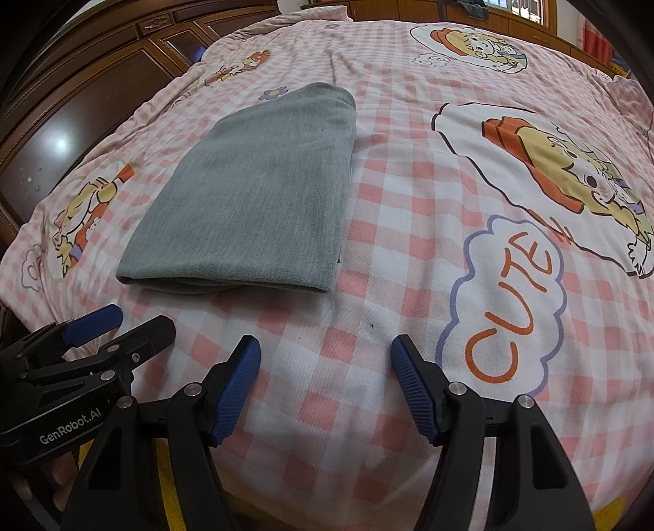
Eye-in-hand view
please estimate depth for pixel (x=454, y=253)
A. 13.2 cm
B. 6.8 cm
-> A
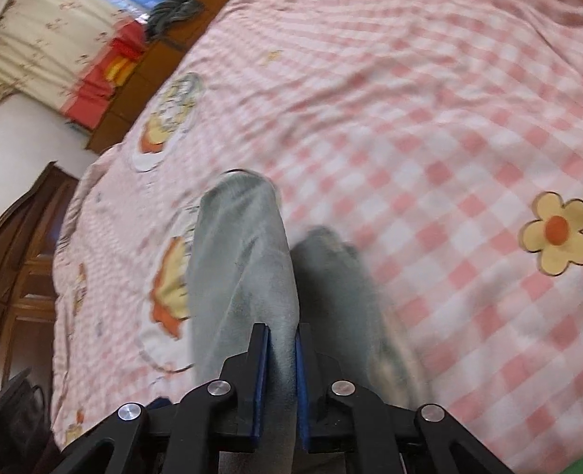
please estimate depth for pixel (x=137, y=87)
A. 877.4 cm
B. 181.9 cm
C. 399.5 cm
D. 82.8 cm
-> B
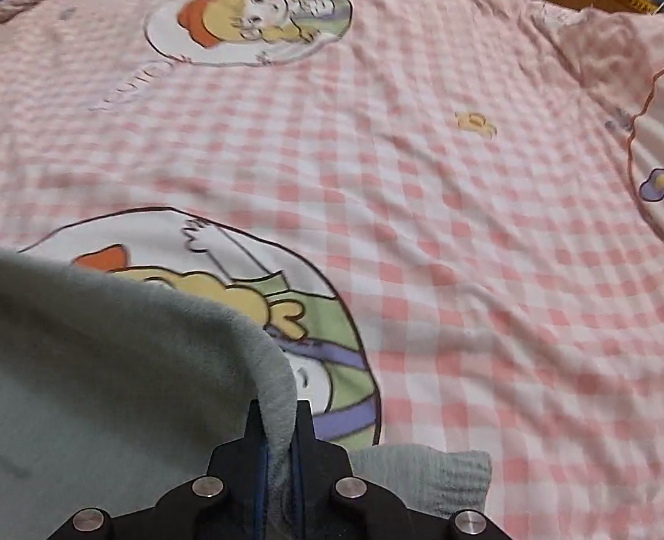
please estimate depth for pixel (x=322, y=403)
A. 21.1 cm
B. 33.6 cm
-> A
